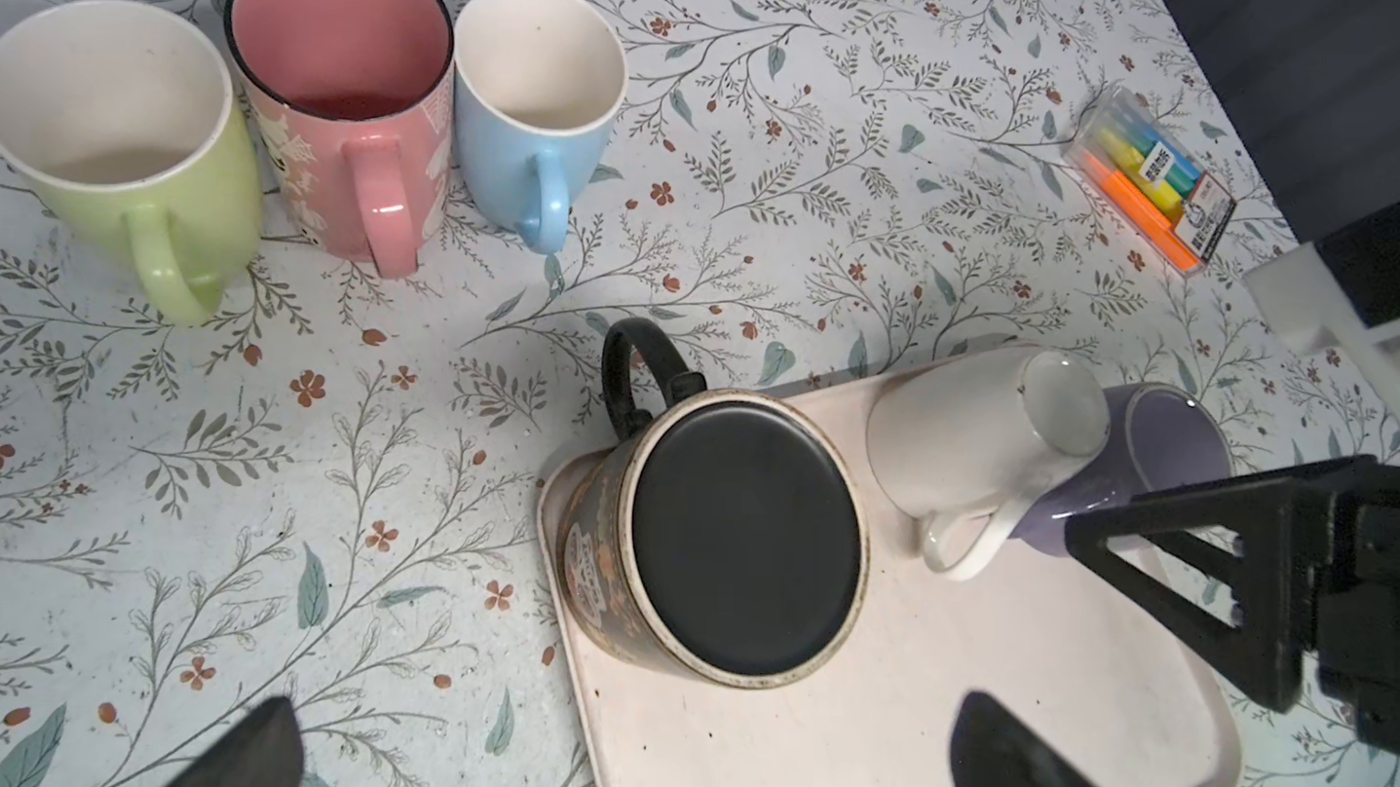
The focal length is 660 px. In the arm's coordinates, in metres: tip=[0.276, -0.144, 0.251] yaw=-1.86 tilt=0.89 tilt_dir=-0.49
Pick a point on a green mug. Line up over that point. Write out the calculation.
Green mug: pixel (135, 147)
Spot straight below the gripper: (495, 685)
Error right in the image ≈ -0.189 m
Error up in the image ≈ 0.221 m
Image right, in the arm's axes = (cos(yaw), sin(yaw)) = (cos(-1.86), sin(-1.86)) = (-0.285, -0.958)
Image up, in the arm's axes = (-sin(yaw), cos(yaw)) = (0.958, -0.285)
Move = error right × image right + error up × image up = -0.189 × (-0.285, -0.958) + 0.221 × (0.958, -0.285) = (0.266, 0.118) m
Target = tip + move = (0.276, -0.144) + (0.266, 0.118) = (0.542, -0.026) m
Length of the move = √(0.266² + 0.118²) = 0.291 m
Lined up before moving (within 0.02 m)? 0.291 ≥ 0.02, so no
